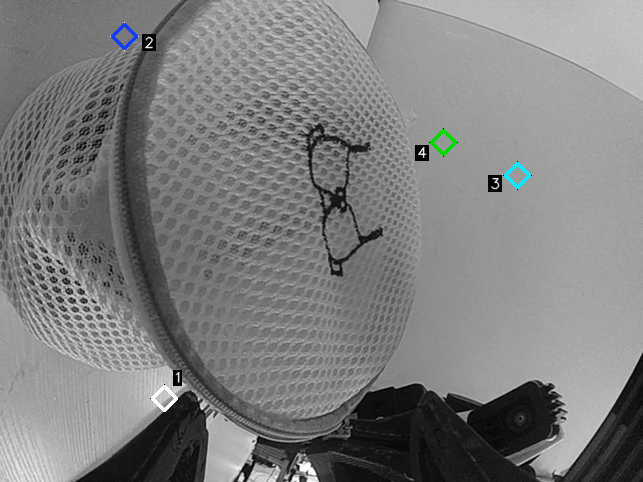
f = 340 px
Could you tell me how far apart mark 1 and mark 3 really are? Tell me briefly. 75.3 cm
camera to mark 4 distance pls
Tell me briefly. Depth: 67.8 cm.
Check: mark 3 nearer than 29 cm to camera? Nope.
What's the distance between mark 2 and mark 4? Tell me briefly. I get 66.3 cm.
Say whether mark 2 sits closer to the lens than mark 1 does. Yep.
